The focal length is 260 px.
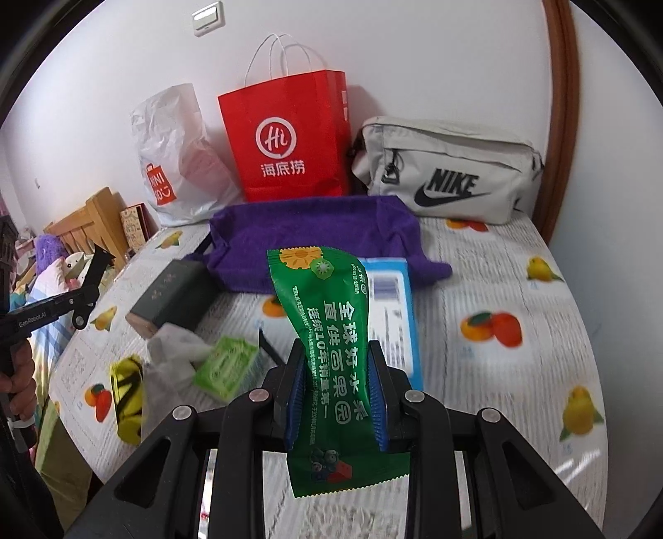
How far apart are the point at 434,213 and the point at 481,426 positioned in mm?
428

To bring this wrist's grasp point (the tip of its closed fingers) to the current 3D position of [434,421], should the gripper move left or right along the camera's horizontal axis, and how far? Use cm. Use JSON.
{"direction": "right", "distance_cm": 2.7}

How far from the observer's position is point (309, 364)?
10.0 centimetres

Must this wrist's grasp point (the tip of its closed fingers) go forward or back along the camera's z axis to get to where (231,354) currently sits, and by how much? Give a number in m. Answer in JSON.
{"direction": "forward", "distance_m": 0.113}

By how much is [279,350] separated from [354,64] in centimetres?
54.3

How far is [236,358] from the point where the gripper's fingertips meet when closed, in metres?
0.157

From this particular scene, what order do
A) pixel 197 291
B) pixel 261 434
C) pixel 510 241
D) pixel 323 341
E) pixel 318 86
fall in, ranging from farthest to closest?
pixel 510 241 → pixel 318 86 → pixel 197 291 → pixel 323 341 → pixel 261 434

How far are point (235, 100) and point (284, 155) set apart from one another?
0.510 ft

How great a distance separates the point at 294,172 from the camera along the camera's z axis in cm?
45.6

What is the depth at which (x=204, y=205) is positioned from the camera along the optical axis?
19.23 inches

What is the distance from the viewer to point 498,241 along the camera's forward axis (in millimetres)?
377

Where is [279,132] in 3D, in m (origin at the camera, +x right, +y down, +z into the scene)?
(-0.106, -0.273, 0.403)

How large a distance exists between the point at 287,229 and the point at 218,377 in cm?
29.5

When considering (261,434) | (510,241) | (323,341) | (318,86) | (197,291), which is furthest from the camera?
(510,241)

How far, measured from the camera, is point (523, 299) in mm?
280

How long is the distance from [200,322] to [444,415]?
13.05 inches

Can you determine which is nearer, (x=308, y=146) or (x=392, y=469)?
(x=392, y=469)

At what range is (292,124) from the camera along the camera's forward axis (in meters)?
0.388

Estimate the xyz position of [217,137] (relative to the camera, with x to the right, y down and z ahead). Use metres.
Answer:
(-0.309, -0.374, 0.530)

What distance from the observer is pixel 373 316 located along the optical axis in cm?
22.2

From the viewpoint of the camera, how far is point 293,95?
0.351 m

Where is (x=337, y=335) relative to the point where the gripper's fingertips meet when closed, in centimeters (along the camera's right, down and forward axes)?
(-0.1, -1.4, -2.4)

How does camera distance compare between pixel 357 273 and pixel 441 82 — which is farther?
pixel 441 82

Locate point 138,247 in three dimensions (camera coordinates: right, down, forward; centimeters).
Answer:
(-79.2, -13.7, 78.3)

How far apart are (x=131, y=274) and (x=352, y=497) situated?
1.851 feet

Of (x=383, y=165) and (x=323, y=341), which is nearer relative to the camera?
(x=323, y=341)

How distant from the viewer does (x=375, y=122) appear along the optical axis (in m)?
0.380
